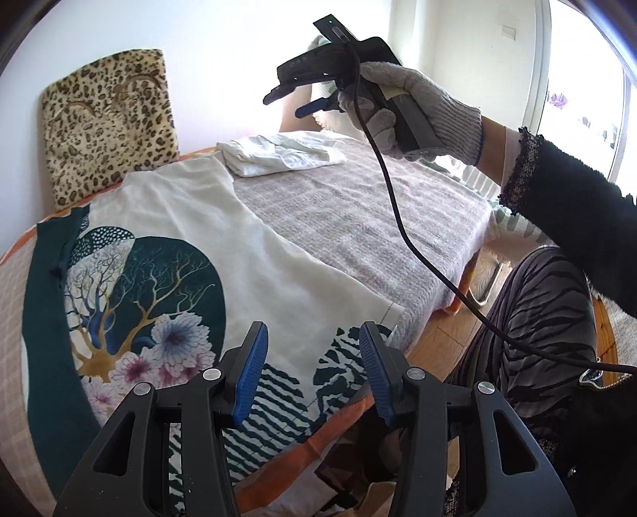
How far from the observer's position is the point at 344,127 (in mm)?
768

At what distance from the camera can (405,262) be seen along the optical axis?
0.899 ft

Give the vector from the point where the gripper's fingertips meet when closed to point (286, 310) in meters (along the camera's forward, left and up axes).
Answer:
(0.080, 0.023, -0.006)

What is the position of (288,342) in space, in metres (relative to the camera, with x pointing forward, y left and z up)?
(0.187, 0.020, -0.062)

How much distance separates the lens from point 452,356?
23.17 inches

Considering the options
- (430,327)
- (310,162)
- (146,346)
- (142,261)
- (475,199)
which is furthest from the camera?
(430,327)

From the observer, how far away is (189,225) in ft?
0.960

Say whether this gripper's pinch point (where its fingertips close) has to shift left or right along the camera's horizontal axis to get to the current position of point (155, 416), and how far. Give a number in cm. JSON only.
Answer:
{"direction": "left", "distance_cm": 5.0}

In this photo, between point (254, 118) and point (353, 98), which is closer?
point (353, 98)

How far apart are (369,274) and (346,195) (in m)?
0.180

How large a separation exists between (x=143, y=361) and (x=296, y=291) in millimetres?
154

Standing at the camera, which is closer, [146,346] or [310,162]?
[146,346]

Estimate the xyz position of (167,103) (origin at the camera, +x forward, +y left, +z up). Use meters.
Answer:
(0.436, 0.368, 0.404)

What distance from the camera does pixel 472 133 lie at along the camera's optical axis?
0.177 meters

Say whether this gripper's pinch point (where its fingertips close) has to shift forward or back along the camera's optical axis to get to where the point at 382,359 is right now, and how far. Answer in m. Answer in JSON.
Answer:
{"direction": "back", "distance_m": 0.045}

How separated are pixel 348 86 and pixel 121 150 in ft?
1.793

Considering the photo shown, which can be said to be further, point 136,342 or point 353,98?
point 353,98

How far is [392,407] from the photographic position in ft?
0.212

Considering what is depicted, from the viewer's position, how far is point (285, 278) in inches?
9.34

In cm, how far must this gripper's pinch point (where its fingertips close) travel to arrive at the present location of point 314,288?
10.2

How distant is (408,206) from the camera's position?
1.267 ft

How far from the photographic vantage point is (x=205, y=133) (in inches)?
25.14

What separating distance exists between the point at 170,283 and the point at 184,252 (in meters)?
0.048

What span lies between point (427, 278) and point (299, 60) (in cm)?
28.1

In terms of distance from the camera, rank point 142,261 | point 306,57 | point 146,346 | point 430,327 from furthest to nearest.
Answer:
point 430,327 → point 142,261 → point 306,57 → point 146,346

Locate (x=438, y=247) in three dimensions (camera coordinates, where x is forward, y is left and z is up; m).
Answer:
(0.305, -0.171, 0.023)

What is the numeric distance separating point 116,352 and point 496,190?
121.9 cm
